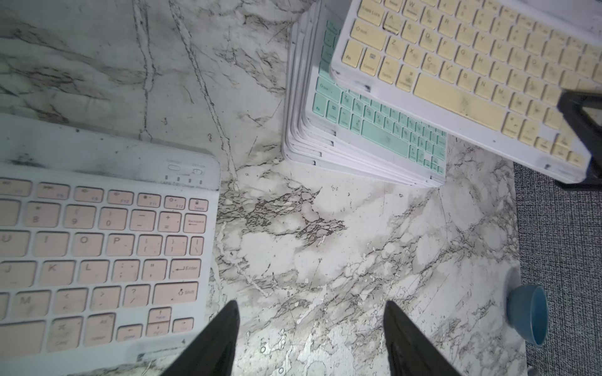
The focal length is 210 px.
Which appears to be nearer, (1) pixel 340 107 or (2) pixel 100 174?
(2) pixel 100 174

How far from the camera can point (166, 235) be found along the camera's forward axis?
163 millimetres

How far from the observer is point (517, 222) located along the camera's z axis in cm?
55.4

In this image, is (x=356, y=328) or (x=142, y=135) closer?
(x=142, y=135)

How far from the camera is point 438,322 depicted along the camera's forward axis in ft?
1.108

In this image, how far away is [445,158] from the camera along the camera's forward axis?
1.038 feet

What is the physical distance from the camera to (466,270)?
0.388 m

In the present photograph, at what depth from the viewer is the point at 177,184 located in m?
0.167

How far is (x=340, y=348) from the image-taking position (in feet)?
0.791

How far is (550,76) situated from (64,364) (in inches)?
16.00

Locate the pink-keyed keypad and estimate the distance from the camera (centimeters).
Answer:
(97, 244), 14.0 centimeters

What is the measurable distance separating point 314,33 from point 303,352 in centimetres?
30.4

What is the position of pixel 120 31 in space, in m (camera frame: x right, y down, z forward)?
(-0.136, -0.110, 0.154)

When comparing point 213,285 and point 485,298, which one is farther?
point 485,298

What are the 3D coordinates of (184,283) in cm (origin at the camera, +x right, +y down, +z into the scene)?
(-9.6, 6.9, 16.7)

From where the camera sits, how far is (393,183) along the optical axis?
0.987 feet

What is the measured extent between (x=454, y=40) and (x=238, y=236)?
241 millimetres

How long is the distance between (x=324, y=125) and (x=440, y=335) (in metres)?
0.369
